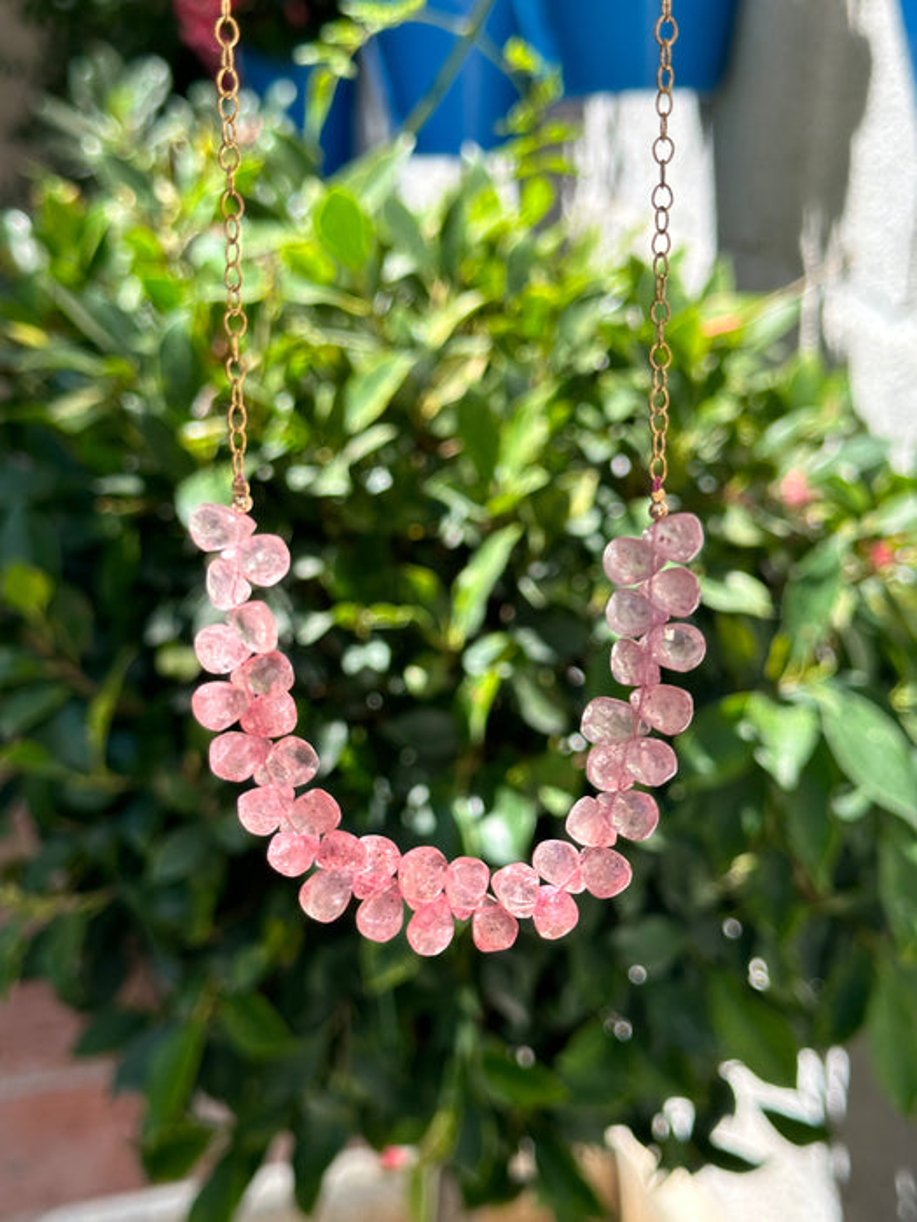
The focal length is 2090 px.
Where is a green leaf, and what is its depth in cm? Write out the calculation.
Location: (479, 583)
Edge pixels: (449, 645), (512, 524)
Size in the image = sqrt((512 - 449)^2 + (645 - 524)^2) = 136 px
Physical size ≈ 5.0 cm
Depth = focal length * physical size / size in the image = 2090 * 5.0 / 136 = 76.8 cm
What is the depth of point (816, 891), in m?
0.791
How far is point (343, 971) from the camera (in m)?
0.830
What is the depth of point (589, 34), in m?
0.952
